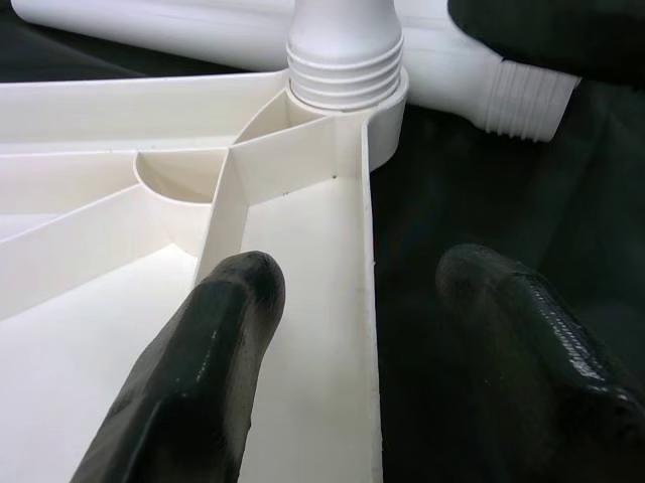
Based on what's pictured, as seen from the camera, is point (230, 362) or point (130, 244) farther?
point (130, 244)

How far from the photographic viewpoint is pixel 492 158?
20.2cm

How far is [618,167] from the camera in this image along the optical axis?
0.626ft

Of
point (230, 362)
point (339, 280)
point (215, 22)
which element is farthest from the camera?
point (215, 22)

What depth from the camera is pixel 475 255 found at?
91 millimetres

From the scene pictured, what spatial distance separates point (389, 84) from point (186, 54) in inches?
6.33

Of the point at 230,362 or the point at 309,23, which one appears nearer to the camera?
the point at 230,362

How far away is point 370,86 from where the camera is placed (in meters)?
0.173

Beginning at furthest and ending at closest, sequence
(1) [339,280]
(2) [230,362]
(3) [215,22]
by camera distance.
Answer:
(3) [215,22], (1) [339,280], (2) [230,362]

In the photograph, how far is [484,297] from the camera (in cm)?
7.9

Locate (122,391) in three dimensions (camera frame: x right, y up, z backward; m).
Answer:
(-0.030, -0.022, -0.060)

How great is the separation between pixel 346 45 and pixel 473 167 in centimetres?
8.5

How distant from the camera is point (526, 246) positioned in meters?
0.166

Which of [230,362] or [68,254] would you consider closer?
[230,362]

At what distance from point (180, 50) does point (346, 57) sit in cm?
15.5

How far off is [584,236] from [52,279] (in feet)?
0.724

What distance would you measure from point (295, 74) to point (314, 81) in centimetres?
1.3

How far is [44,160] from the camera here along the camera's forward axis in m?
0.189

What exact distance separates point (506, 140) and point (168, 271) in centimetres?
17.6

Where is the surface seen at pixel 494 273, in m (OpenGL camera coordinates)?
(0.033, -0.006, -0.080)

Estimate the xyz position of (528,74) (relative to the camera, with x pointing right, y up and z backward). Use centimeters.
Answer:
(9.2, 7.5, -18.3)

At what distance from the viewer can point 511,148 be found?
204 mm

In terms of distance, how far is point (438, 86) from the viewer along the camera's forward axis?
20.7 centimetres
